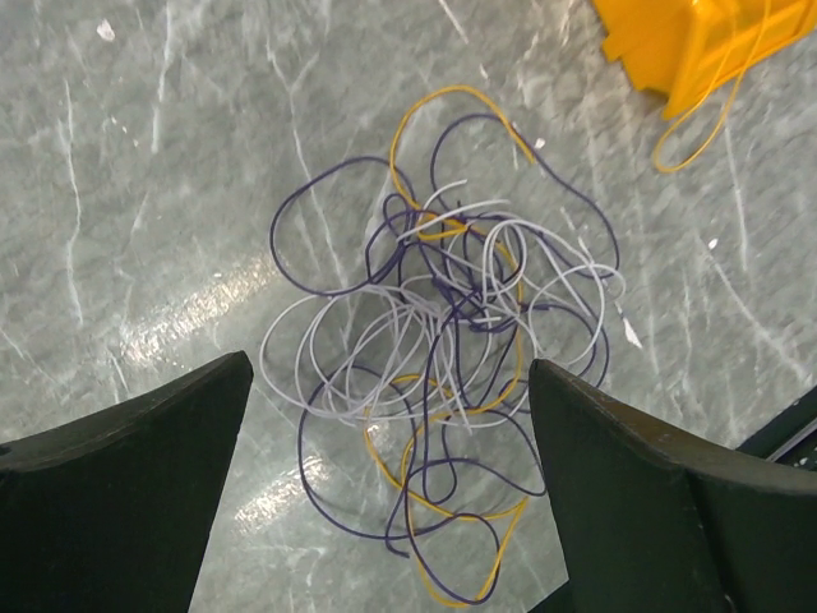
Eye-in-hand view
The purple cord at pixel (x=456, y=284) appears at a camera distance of 0.310 metres.
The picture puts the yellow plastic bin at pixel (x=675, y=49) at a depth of 0.278 metres.
